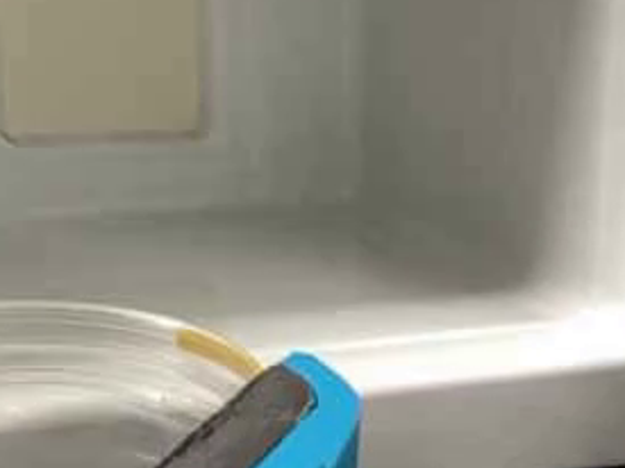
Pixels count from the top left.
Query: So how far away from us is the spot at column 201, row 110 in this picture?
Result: About 0.512 m
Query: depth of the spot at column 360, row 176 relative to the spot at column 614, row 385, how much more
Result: About 0.261 m
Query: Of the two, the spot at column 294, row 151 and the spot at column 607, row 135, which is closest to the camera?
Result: The spot at column 607, row 135
